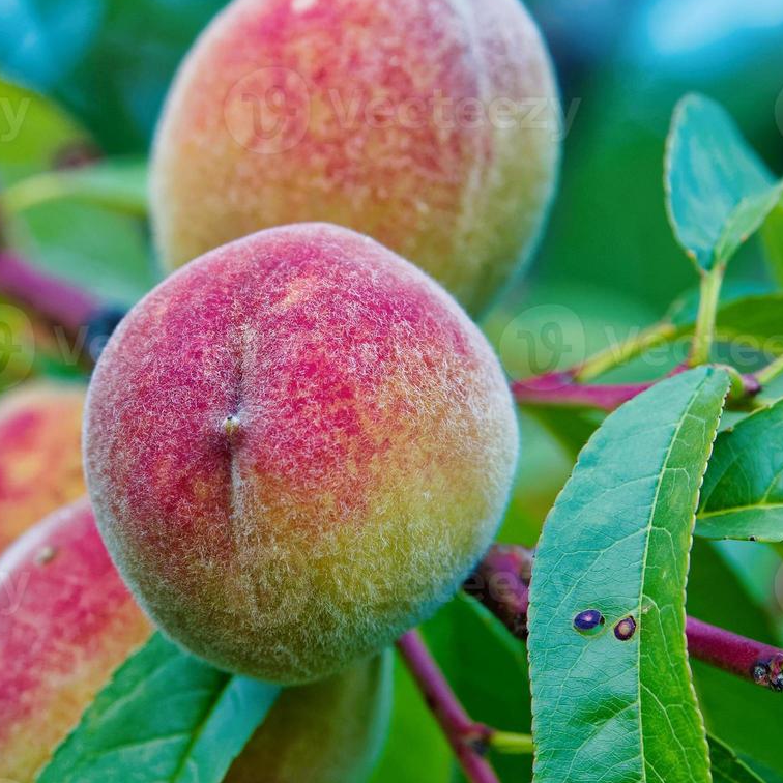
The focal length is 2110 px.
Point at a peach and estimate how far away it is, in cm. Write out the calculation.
Pixel: (295, 452)
Endpoints: (240, 670), (354, 232)
Apparent span = √((354 − 240)² + (670 − 232)²) = 453 px
Physical span ≈ 5.8 cm
Distance from the camera = focal length × physical span / apparent span = 2110 × 5.8 / 453 = 27.0 cm
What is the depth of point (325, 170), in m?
0.313
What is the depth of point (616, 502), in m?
0.267
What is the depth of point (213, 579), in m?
0.267
